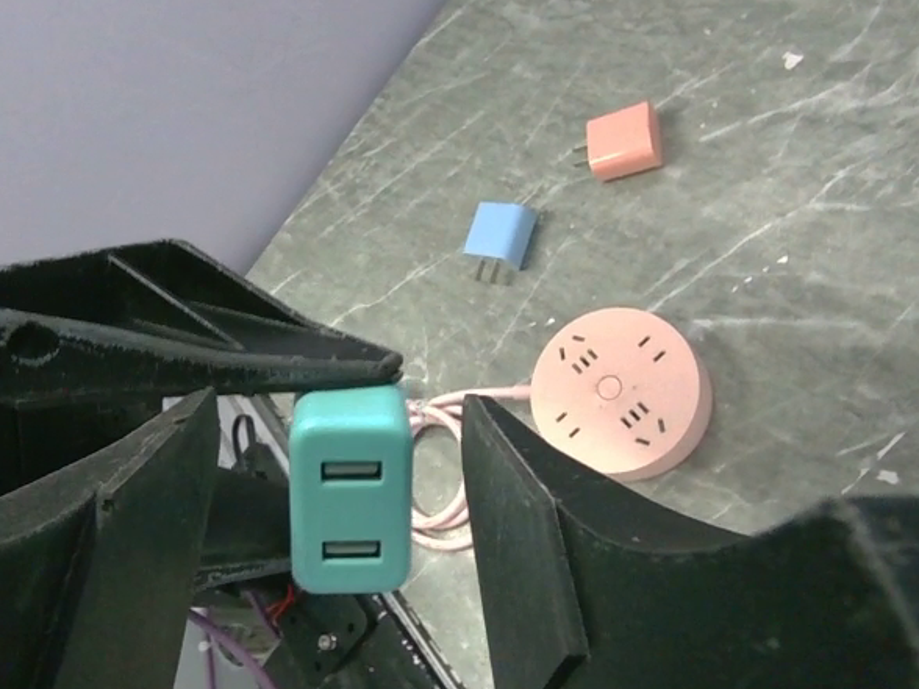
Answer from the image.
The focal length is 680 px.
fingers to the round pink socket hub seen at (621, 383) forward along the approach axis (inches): 5.8
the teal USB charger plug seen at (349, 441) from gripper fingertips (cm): 1.3
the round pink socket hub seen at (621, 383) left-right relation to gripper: right
